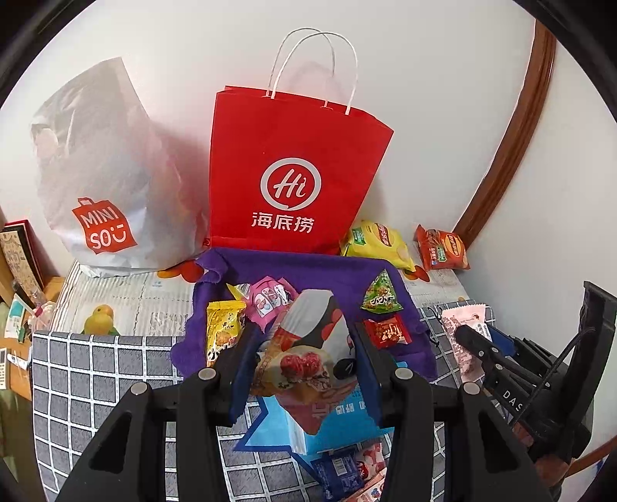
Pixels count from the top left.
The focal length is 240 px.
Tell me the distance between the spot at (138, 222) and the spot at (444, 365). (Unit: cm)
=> around 52.4 cm
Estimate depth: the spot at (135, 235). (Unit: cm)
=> around 25.7 cm
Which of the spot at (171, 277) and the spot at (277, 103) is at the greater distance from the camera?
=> the spot at (171, 277)
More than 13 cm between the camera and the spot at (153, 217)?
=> yes
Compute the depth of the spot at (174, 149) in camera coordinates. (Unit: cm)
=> around 32.6 cm
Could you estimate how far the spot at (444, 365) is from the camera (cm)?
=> around 34.4 cm
